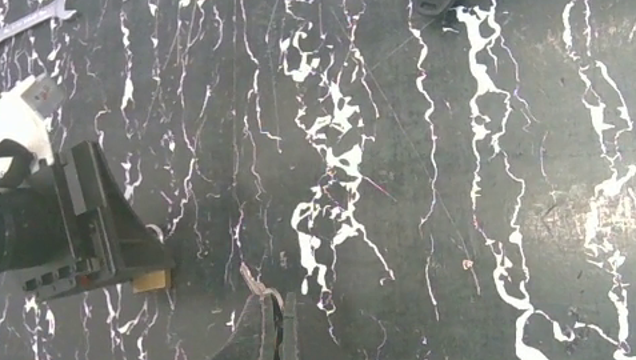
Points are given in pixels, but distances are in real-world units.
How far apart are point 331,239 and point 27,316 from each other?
355mm

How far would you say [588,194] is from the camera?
32.6 cm

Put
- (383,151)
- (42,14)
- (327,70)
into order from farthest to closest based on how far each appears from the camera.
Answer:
(42,14) > (327,70) > (383,151)

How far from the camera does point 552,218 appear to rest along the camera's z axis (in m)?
0.33

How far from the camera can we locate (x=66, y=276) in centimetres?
38.5

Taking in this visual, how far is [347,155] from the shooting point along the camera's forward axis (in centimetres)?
40.8

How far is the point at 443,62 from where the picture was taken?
0.39 meters

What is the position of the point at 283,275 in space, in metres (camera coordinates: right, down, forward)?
(-0.026, 0.069, 0.415)

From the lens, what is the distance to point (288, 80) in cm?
44.5

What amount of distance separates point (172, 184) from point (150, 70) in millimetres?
115

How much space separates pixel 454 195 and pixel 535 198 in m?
0.05

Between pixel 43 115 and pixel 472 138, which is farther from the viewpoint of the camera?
pixel 43 115

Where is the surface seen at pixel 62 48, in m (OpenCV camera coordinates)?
(-0.268, -0.137, 0.605)

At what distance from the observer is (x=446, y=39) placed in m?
0.39

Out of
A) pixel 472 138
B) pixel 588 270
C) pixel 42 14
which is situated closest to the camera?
pixel 588 270

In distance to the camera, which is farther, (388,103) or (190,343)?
(190,343)

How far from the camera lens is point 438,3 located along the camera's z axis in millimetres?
375

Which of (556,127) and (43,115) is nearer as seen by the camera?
(556,127)

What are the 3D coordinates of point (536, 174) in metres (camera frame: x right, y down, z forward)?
(0.126, -0.003, 0.342)

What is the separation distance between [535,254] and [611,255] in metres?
0.04

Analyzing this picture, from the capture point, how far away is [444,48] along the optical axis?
0.39 m

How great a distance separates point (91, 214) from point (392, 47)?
235 mm

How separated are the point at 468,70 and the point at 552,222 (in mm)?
109
